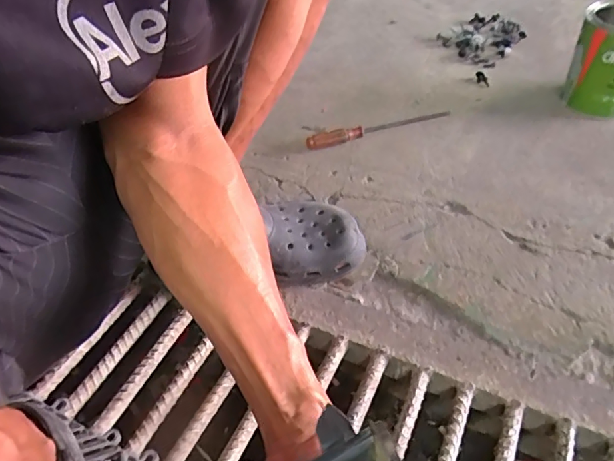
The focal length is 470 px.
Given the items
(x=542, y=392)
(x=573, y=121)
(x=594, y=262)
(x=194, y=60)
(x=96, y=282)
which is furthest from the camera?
(x=573, y=121)

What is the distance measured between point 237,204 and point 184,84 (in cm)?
8.9

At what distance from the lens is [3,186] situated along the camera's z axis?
0.917ft

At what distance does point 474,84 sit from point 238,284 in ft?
2.230

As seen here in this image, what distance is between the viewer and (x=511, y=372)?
0.487 meters

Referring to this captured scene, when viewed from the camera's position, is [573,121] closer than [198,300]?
No

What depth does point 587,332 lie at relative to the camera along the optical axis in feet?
1.643

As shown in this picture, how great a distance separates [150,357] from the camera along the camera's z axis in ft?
1.783

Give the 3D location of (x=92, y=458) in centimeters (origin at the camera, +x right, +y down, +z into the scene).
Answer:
(-20.1, 21.4, 44.5)

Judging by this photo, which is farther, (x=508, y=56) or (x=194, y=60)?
(x=508, y=56)

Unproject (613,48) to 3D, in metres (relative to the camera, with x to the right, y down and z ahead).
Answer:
(0.444, -0.264, 0.688)

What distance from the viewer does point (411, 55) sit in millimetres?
935

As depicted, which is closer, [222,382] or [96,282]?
[96,282]

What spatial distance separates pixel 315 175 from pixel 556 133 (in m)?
0.371

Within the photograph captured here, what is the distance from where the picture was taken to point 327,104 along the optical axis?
82.9 cm

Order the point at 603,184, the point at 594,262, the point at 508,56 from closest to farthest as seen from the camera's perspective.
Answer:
1. the point at 594,262
2. the point at 603,184
3. the point at 508,56

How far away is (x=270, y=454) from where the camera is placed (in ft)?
1.053

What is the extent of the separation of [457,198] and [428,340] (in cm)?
20.5

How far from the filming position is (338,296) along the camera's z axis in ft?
1.888

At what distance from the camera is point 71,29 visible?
0.747 feet

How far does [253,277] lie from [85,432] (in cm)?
28.0

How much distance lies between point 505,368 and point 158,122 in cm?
41.2

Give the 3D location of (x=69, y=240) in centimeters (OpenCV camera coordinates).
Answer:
(-17.0, 0.7, 33.9)
